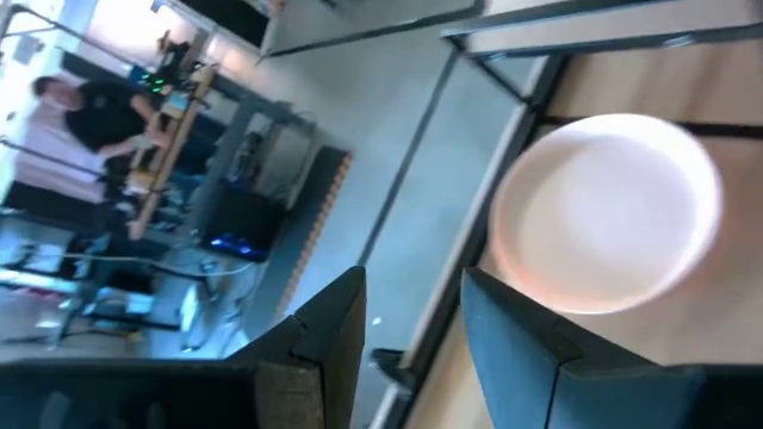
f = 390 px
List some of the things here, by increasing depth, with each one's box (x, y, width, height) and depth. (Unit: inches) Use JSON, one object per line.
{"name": "wooden plank", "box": [566, 138, 197, 227], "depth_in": 10.7}
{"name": "wooden plank", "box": [548, 41, 215, 84], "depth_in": 12.4}
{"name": "white plate", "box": [490, 114, 232, 199], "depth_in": 13.7}
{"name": "wooden plank", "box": [405, 309, 89, 120], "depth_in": 15.9}
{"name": "black metal frame", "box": [384, 0, 379, 429], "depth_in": 16.9}
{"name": "wooden plank", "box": [130, 67, 86, 173], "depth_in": 103.6}

